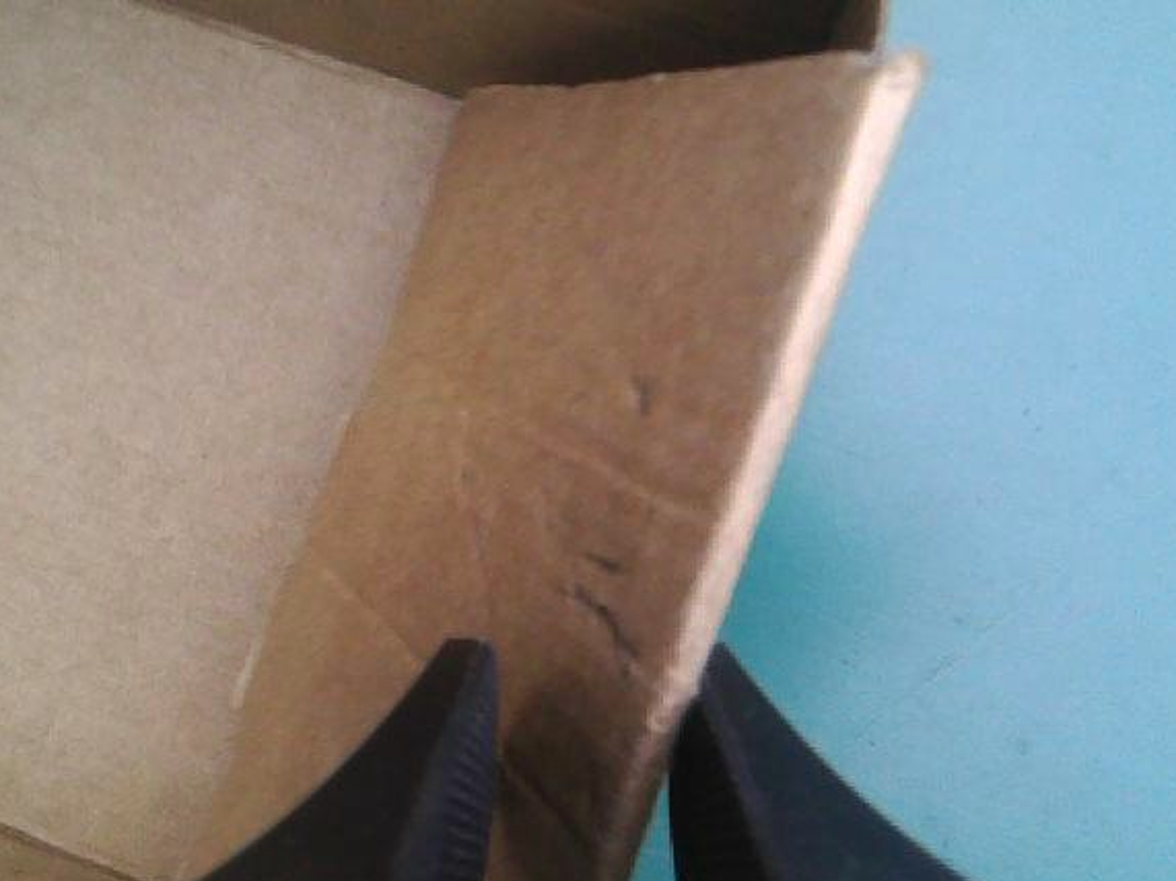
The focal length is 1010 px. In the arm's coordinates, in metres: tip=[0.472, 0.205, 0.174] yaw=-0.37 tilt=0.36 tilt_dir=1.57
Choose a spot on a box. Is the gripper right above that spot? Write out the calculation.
Box: at (330, 365)
Spot straight below the gripper: (583, 713)
Gap right in the image ≈ -0.063 m
Gap up in the image ≈ 0.045 m
Image right, in the arm's axes = (cos(yaw), sin(yaw)) = (cos(-0.37), sin(-0.37)) = (0.932, -0.362)
Image up, in the arm's axes = (-sin(yaw), cos(yaw)) = (0.362, 0.932)
Move = gap right * image right + gap up * image up = -0.063 * (0.932, -0.362) + 0.045 * (0.362, 0.932) = (-0.042, 0.065) m
New position = tip + move = (0.472, 0.205) + (-0.042, 0.065) = (0.430, 0.270) m
Distance to move = sqrt((-0.042)^2 + 0.065^2) = 0.077 m
Lined up (within 0.02 m)? 0.077 >= 0.02, so no
